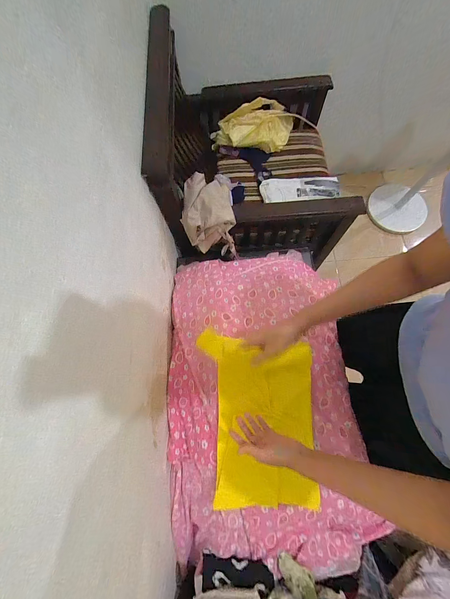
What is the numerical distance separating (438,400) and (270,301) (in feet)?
1.32

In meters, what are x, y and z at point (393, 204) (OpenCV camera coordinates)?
(0.906, -0.510, 1.305)

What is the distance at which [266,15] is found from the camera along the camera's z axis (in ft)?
1.98

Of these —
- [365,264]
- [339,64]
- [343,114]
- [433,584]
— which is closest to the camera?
[433,584]

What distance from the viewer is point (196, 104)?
3.271 ft

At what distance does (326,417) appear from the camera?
596 mm

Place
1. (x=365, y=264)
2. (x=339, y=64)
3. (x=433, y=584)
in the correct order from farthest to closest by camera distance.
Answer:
1. (x=365, y=264)
2. (x=339, y=64)
3. (x=433, y=584)

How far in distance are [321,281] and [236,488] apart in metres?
0.58

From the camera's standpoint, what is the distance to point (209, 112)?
103.9cm

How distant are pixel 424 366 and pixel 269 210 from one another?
637mm

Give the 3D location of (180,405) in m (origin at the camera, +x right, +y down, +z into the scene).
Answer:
(-0.124, 0.293, 0.682)

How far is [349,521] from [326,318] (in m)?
0.50

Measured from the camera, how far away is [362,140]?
1221mm

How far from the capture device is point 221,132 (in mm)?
1041

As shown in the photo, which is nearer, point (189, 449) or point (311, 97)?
point (189, 449)

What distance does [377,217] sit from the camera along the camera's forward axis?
1.33 meters

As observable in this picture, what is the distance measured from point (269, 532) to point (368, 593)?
0.791ft

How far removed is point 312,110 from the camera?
1.01 meters

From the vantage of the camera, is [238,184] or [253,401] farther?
[238,184]

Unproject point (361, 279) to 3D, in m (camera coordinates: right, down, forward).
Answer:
(0.227, -0.034, 0.406)

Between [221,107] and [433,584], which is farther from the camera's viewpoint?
[221,107]

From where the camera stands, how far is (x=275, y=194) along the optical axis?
3.176 ft

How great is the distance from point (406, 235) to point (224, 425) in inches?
54.15
